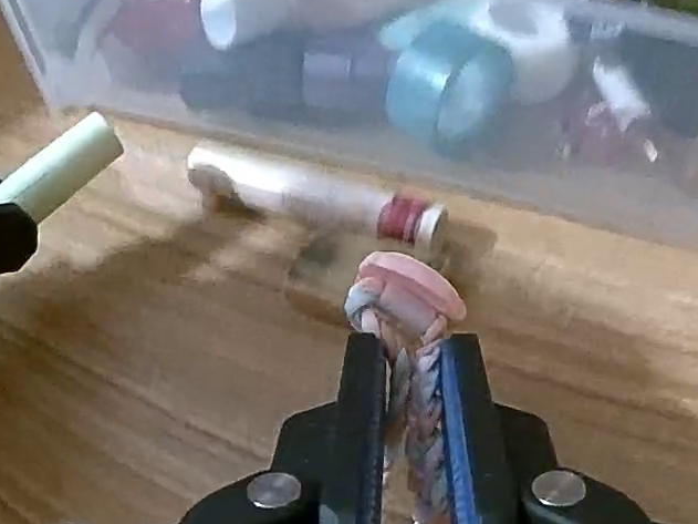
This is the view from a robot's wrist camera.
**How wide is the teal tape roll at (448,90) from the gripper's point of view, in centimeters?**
Looks like 3.1cm.

